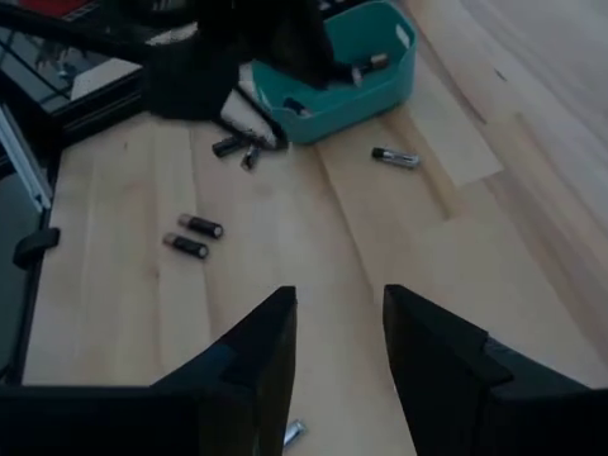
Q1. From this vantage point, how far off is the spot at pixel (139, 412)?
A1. Close to 3.5cm.

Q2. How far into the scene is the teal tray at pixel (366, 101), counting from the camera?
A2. Roughly 38.7cm.

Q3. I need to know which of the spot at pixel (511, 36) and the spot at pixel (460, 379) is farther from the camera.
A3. I'd go with the spot at pixel (511, 36).

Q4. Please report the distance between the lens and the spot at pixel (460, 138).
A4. 36.4cm or so.

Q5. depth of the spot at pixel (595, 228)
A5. 28.7cm from the camera.

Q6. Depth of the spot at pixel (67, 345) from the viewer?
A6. That's 37.7cm.

